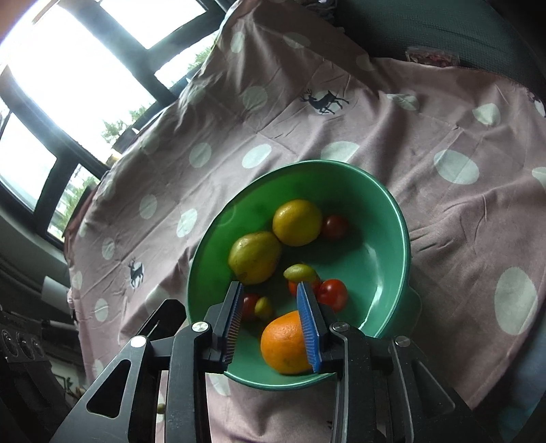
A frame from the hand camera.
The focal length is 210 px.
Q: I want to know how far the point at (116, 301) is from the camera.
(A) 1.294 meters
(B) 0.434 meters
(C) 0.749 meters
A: B
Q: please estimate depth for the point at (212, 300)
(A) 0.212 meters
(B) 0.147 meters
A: A
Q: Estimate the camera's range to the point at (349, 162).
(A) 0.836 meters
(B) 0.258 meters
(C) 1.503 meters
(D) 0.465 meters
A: B
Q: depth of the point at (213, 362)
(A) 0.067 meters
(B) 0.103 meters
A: A
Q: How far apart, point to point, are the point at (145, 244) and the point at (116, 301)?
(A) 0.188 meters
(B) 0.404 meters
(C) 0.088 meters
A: A
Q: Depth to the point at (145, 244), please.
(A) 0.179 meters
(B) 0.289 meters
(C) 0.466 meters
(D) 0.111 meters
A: C
